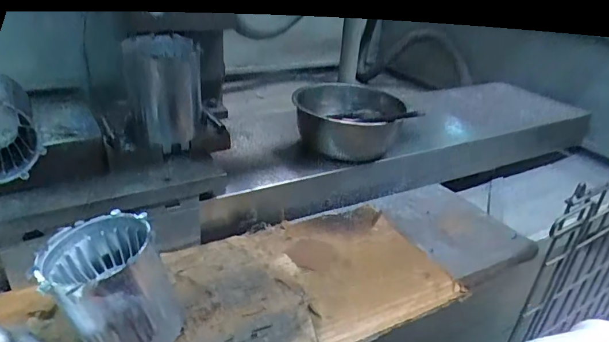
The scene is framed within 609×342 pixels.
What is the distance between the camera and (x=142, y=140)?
56.1cm

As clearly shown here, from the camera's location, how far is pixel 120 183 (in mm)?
509

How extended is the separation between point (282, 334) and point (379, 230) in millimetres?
219

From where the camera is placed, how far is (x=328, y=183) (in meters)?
0.660

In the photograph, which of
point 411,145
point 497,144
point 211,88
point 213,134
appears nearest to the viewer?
point 213,134

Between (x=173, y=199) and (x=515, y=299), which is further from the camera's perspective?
(x=515, y=299)

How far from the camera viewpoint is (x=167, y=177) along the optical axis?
53.3 cm

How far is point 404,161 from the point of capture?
73.1 centimetres

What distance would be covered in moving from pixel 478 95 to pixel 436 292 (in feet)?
2.089

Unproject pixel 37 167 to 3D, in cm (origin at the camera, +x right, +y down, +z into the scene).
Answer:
(-28.7, -0.4, 47.0)

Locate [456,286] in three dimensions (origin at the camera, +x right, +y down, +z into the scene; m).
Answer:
(0.178, 0.136, 0.513)

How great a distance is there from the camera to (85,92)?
1015 mm

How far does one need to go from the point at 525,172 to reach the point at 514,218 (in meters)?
0.189

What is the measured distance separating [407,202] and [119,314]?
0.472 m

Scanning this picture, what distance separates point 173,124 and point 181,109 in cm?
2.4

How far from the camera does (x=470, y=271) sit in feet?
1.801

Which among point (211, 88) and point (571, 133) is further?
point (211, 88)

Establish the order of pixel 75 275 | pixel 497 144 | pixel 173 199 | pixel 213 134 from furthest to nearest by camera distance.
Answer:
1. pixel 497 144
2. pixel 213 134
3. pixel 173 199
4. pixel 75 275

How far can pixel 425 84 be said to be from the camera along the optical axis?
4.779 feet

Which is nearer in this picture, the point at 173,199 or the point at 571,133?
the point at 173,199

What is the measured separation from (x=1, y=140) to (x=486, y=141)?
0.747m

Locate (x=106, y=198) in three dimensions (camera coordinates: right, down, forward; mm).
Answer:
(-216, 30, 477)

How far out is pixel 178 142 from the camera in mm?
556
